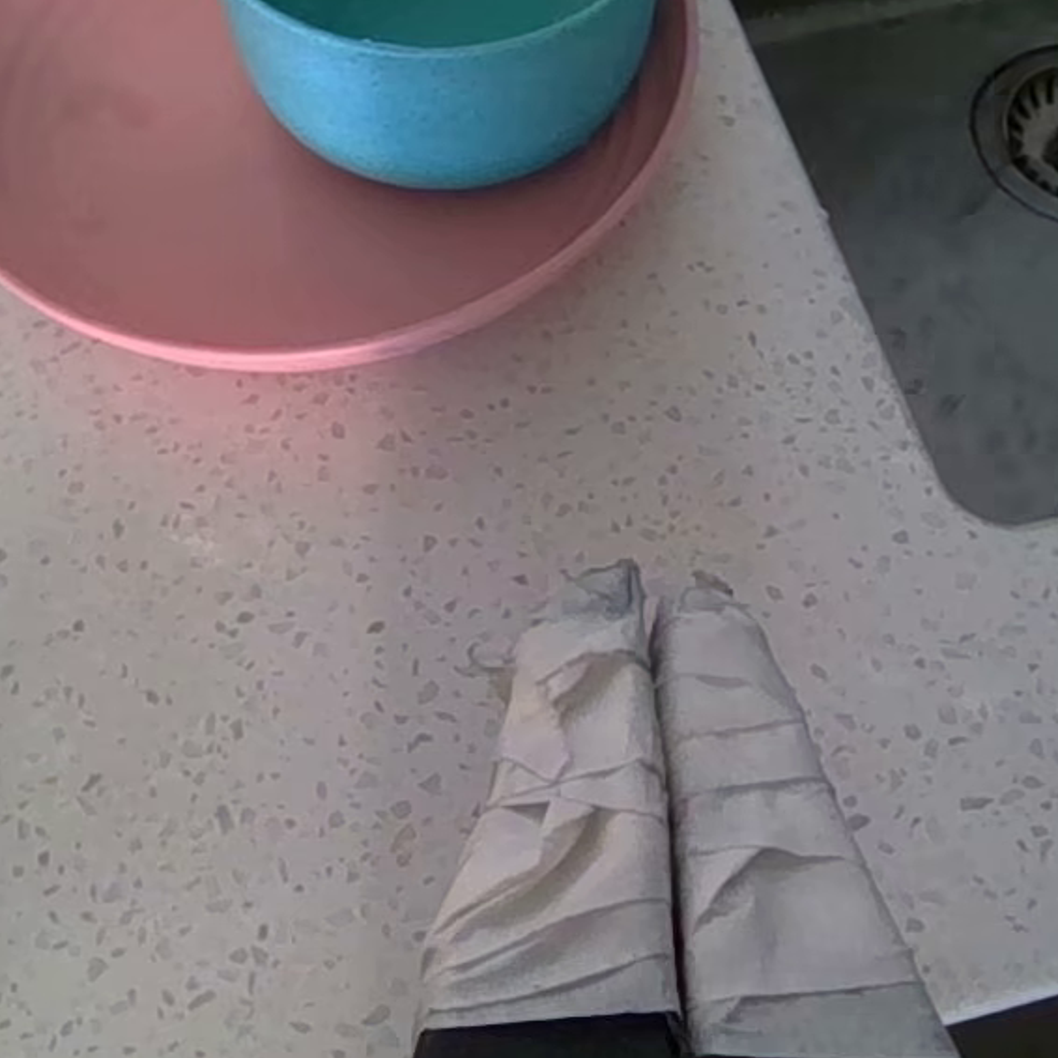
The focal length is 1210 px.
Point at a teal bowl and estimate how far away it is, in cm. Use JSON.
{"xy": [442, 70], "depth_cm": 26.6}
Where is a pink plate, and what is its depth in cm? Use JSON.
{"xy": [161, 219], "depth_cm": 31.4}
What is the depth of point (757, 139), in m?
0.33
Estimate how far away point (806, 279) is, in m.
0.31
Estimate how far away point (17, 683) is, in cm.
28.0
